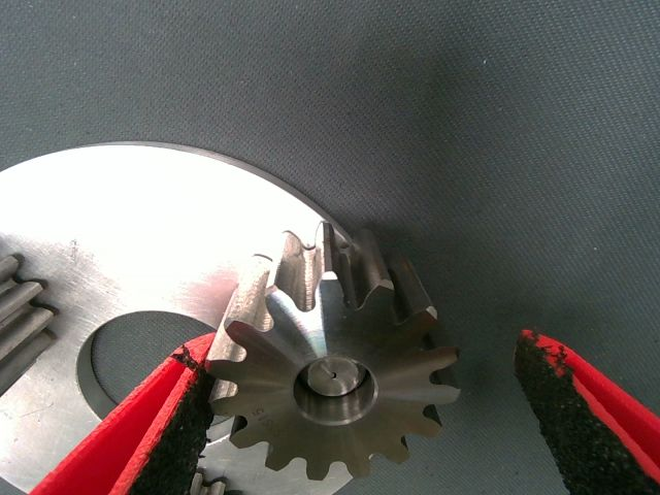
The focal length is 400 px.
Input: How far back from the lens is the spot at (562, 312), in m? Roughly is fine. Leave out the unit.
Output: 0.12
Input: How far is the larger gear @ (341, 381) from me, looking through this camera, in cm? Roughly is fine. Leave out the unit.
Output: 8
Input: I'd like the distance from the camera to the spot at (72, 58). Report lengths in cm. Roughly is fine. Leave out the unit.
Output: 9
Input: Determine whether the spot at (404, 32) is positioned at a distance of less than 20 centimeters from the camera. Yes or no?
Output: Yes
